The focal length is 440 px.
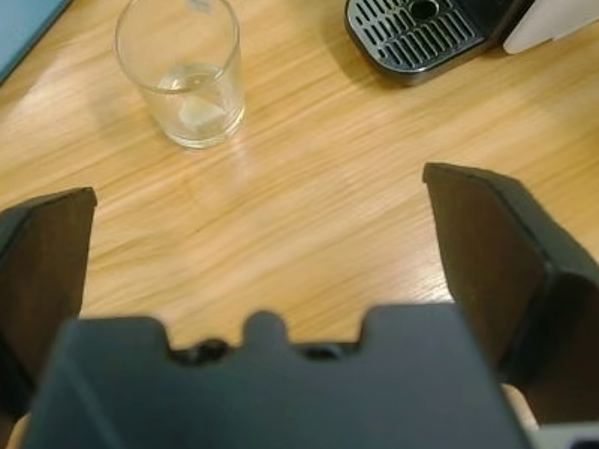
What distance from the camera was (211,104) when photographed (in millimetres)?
267

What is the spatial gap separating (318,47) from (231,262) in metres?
0.18

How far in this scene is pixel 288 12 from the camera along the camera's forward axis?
34.8 centimetres

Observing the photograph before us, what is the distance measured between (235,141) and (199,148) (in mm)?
27

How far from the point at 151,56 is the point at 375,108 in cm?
16.4

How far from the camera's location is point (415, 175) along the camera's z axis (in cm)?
32.0

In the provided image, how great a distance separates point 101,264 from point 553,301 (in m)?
0.28

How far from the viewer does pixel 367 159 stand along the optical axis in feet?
1.06

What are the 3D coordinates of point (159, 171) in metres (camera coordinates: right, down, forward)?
(-0.101, -0.038, 0.312)

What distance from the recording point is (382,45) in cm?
31.6

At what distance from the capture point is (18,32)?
1.091 feet

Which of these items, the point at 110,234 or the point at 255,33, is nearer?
the point at 110,234

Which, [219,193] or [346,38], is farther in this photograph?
[346,38]

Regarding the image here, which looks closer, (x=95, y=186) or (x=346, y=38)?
(x=95, y=186)

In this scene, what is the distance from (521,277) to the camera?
0.09 meters

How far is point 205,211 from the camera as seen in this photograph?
307 mm

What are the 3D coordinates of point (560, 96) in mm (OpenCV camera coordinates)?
(188, -93, 339)

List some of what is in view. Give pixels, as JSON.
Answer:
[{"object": "clear tumbler", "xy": [183, 62]}]
